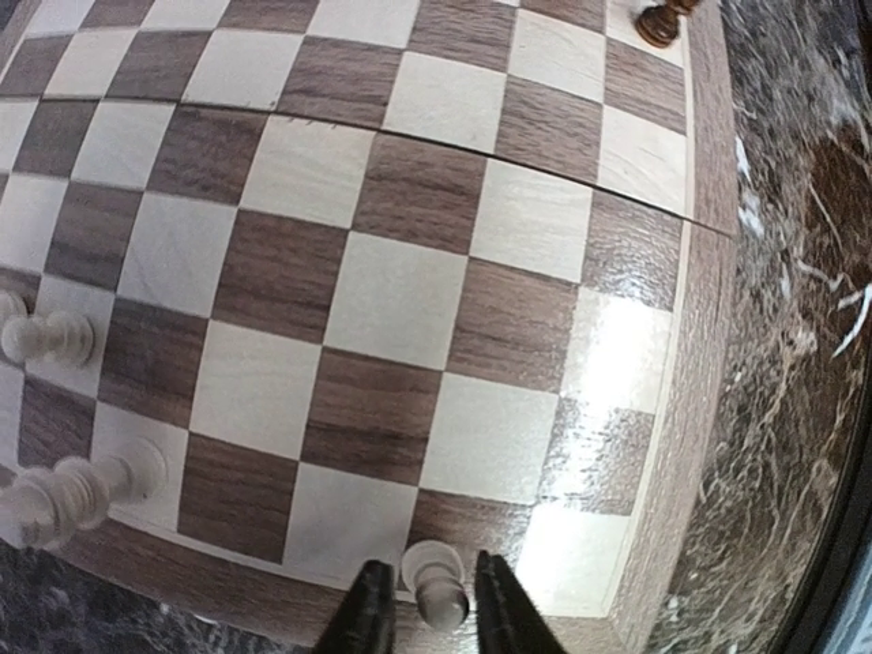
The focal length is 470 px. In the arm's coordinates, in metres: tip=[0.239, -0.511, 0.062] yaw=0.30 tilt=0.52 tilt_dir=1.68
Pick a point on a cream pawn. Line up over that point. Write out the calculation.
Cream pawn: at (439, 583)
Spot straight below the gripper: (434, 571)
Gap right in the picture ~ 0.001 m
Gap up in the picture ~ -0.003 m
Picture right, in the arm's axes = (cos(yaw), sin(yaw)) = (cos(0.30), sin(0.30)) = (0.955, 0.296)
Picture up, in the arm's axes = (-sin(yaw), cos(yaw)) = (-0.296, 0.955)
Move = gap right * picture right + gap up * picture up = 0.001 * (0.955, 0.296) + (-0.003) * (-0.296, 0.955) = (0.002, -0.003) m
New position = tip + move = (0.239, -0.511) + (0.002, -0.003) = (0.241, -0.514) m
Distance to move = sqrt(0.002**2 + (-0.003)**2) = 0.004 m
Lined up to begin with (within 0.02 m)? 0.004 < 0.02, so yes
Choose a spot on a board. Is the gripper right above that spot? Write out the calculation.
Board: at (395, 286)
Spot straight below the gripper: (434, 571)
Gap right in the picture ~ -0.006 m
Gap up in the picture ~ 0.066 m
Picture right, in the arm's axes = (cos(yaw), sin(yaw)) = (cos(0.30), sin(0.30)) = (0.955, 0.296)
Picture up, in the arm's axes = (-sin(yaw), cos(yaw)) = (-0.296, 0.955)
Move = gap right * picture right + gap up * picture up = -0.006 * (0.955, 0.296) + 0.066 * (-0.296, 0.955) = (-0.025, 0.061) m
New position = tip + move = (0.239, -0.511) + (-0.025, 0.061) = (0.214, -0.450) m
Distance to move = sqrt((-0.025)**2 + 0.061**2) = 0.066 m
Lined up (within 0.02 m)? 0.066 >= 0.02, so no
